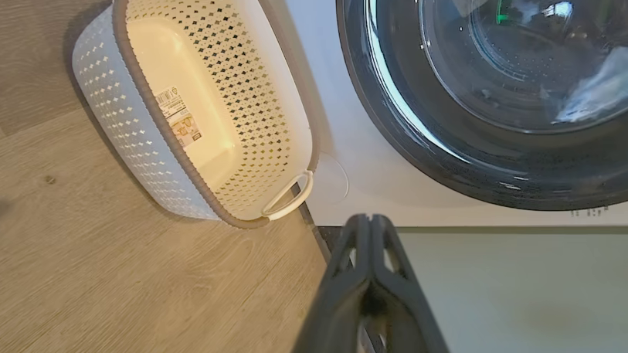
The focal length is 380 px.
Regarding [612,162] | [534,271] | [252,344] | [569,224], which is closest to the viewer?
[612,162]

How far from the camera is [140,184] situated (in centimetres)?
53.7

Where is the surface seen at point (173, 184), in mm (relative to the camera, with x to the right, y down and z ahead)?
(-160, 9, 466)

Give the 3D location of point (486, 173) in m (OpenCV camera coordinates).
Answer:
(0.232, -0.004, 0.491)

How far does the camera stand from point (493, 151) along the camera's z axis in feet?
1.582

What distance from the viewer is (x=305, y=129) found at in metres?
0.598

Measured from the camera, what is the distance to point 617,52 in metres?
0.391

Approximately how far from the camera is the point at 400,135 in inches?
20.75

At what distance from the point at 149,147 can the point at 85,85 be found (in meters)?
0.106

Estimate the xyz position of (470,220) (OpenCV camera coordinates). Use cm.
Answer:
(25.5, 7.3, 59.6)

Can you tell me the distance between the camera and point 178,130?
22.85 inches

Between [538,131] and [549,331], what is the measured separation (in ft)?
1.343

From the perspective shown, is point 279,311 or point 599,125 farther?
point 279,311

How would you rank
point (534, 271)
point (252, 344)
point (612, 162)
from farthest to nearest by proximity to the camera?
1. point (252, 344)
2. point (534, 271)
3. point (612, 162)

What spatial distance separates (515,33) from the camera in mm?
445

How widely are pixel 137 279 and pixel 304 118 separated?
314mm

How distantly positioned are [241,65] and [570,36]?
451mm

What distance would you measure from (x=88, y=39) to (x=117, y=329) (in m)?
0.341

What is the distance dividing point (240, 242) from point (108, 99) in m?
0.311

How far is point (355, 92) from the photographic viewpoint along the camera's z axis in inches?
22.91

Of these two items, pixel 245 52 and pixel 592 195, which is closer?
pixel 592 195

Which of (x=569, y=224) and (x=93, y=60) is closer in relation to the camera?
(x=93, y=60)

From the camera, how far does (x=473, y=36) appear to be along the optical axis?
0.469 m
